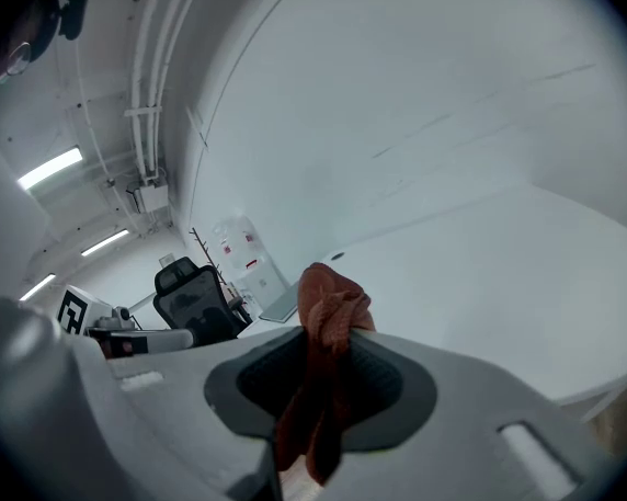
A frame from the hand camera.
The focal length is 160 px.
Work out how far the spot at (271, 264) is from the camera's viewpoint.
1. 1.50 m 2. 0.83 m
-> 1
Can you see whether the spot at (260, 206) or the spot at (295, 158) is farther from the camera?
1. the spot at (260, 206) 2. the spot at (295, 158)
-> 1
Which one is more distant from the lens: the spot at (202, 200) or the spot at (172, 309)?
1. the spot at (172, 309) 2. the spot at (202, 200)
-> 2
Can you tell me which is farther away, the spot at (173, 237) or the spot at (340, 349)?
1. the spot at (173, 237) 2. the spot at (340, 349)
-> 1
